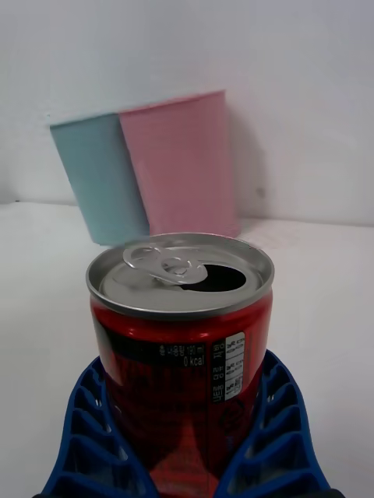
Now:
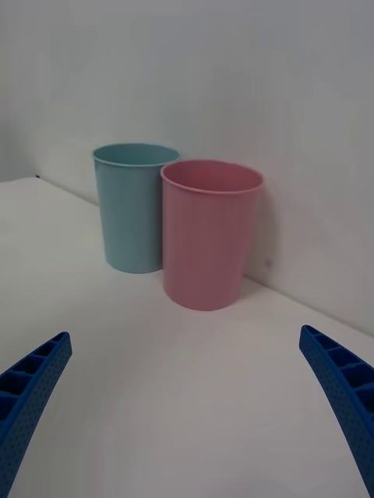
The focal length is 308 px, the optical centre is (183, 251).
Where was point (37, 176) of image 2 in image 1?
[17, 200]
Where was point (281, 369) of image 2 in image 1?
[302, 277]
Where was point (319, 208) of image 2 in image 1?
[293, 104]
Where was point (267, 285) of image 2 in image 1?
[268, 216]
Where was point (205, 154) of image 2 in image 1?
[164, 100]
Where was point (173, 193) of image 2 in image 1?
[132, 123]
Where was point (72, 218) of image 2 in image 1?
[55, 220]
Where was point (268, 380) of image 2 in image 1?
[290, 291]
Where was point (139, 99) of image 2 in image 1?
[87, 73]
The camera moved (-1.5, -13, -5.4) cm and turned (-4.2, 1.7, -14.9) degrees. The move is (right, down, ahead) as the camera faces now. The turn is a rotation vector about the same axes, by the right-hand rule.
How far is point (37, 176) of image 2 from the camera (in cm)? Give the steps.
Match in image 1: (17, 200)
Lens distortion: small
Corrected for the turn = (17, 200) rotated by (4.2, -1.7, 14.9) degrees = (24, 132)
Parallax in y = 132 - 176 = -44 px
Pixels from centre = 132 - 251 = -119 px
Depth = (focal length * move down - pixels from centre * move ahead) / parallax = (308 * (-13) - (-119) * (-5.4)) / (-44) = (-4004 - 642.6) / (-44) = -4646.6 / (-44) = 105.6 cm
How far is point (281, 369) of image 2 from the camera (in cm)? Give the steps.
Match in image 1: (302, 277)
Lens distortion: small
Corrected for the turn = (302, 277) rotated by (4.2, -1.7, 14.9) degrees = (283, 282)
Parallax in y = 282 - 369 = -87 px
Pixels from centre = 282 - 251 = 31 px
Depth = (focal length * move down - pixels from centre * move ahead) / parallax = (308 * (-13) - 31 * (-5.4)) / (-87) = (-4004 - (-167.4)) / (-87) = -3836.6 / (-87) = 44.1 cm
